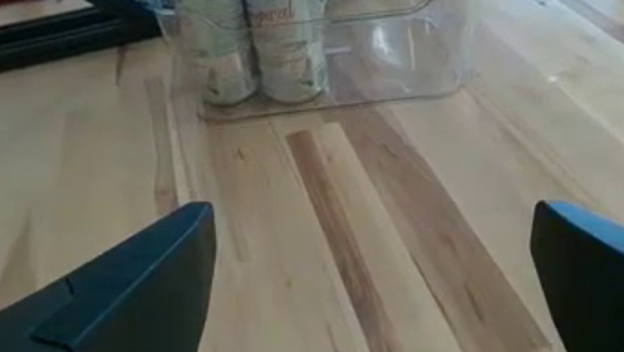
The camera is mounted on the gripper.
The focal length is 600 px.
distance camera to the spot at pixel (328,160) (inches) = 17.3
the spot at pixel (134,54) distance from the spot at pixel (328,160) (inches) = 11.0
real distance the spot at pixel (231,13) to the spot at pixel (35,19) (inches) = 12.3
lens-to-spot at pixel (224,290) distance (inches) = 14.2
depth to the spot at pixel (231,13) (inches) = 17.7
depth to the spot at pixel (35,19) (inches) = 25.3
